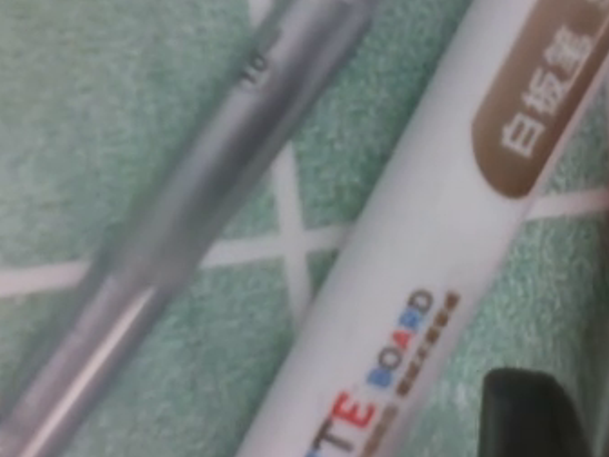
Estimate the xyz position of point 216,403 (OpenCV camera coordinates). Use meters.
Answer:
(-0.011, 0.021, 0.133)

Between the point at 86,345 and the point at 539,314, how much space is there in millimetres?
54

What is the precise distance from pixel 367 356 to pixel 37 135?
0.148ft

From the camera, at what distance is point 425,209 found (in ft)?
0.389

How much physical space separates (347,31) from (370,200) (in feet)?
0.063

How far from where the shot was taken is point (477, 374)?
13.5cm

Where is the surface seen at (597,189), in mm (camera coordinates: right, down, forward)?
(35, -5, 131)

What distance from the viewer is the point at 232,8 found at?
0.409 feet

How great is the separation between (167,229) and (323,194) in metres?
0.019

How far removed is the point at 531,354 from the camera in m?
0.134

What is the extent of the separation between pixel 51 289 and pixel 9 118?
2.0 cm

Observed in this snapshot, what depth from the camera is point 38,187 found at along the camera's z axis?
0.127 meters

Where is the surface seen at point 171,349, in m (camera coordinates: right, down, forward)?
(-0.016, 0.014, 0.131)

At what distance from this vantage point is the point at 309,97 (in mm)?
124

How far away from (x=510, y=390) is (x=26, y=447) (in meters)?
0.056

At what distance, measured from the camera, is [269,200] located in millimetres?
129

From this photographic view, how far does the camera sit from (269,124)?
12.4cm

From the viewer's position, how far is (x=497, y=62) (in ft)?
0.383
